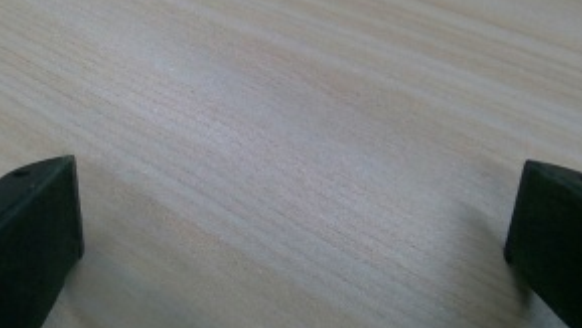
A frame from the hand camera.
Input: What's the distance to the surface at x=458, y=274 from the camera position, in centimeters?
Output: ~10.4 centimetres
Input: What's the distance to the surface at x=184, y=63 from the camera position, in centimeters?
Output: ~11.9 centimetres
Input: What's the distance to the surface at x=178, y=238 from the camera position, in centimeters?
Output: ~10.0 centimetres
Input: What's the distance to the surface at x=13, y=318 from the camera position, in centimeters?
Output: ~5.8 centimetres
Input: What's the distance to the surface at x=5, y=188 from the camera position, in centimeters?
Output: ~6.4 centimetres
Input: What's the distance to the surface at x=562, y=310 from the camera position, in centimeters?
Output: ~7.8 centimetres
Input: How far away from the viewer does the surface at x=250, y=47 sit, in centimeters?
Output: ~12.3 centimetres
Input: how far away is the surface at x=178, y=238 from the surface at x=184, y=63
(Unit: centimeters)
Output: ~4.9 centimetres
